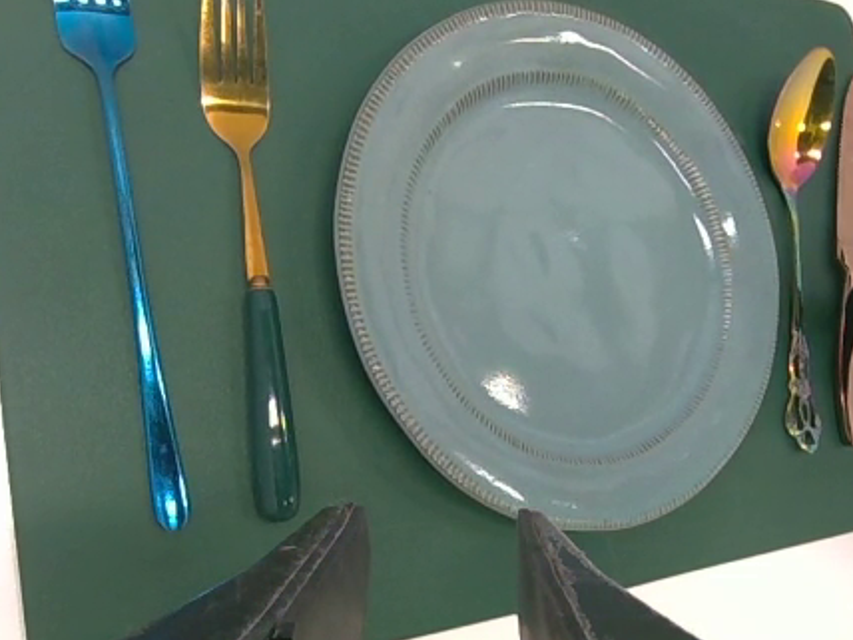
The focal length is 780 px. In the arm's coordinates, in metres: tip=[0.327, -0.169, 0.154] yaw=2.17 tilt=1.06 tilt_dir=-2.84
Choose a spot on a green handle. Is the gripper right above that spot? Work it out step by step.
Green handle: pixel (274, 445)
Where the gripper would land: (266, 512)
Error right in the picture ≈ 0.001 m
Error up in the picture ≈ 0.023 m
Picture right, in the arm's axes = (cos(yaw), sin(yaw)) = (cos(2.17), sin(2.17)) = (-0.564, 0.826)
Picture up, in the arm's axes = (-sin(yaw), cos(yaw)) = (-0.826, -0.564)
Move = error right × picture right + error up × picture up = 0.001 × (-0.564, 0.826) + 0.023 × (-0.826, -0.564) = (-0.020, -0.012) m
New position = tip + move = (0.327, -0.169) + (-0.020, -0.012) = (0.307, -0.181) m
Distance to move = √((-0.020)² + (-0.012)²) = 0.023 m
Lined up (within 0.02 m)? 0.023 ≥ 0.02, so no
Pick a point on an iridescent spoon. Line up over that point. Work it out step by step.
Iridescent spoon: pixel (804, 106)
Where the gripper would land: (266, 512)
Error right in the picture ≈ 0.256 m
Error up in the picture ≈ 0.204 m
Picture right, in the arm's axes = (cos(yaw), sin(yaw)) = (cos(2.17), sin(2.17)) = (-0.564, 0.826)
Picture up, in the arm's axes = (-sin(yaw), cos(yaw)) = (-0.826, -0.564)
Move = error right × picture right + error up × picture up = 0.256 × (-0.564, 0.826) + 0.204 × (-0.826, -0.564) = (-0.313, 0.096) m
New position = tip + move = (0.327, -0.169) + (-0.313, 0.096) = (0.014, -0.073) m
Distance to move = √((-0.313)² + 0.096²) = 0.327 m
Lined up before moving (within 0.02 m)? 0.327 ≥ 0.02, so no
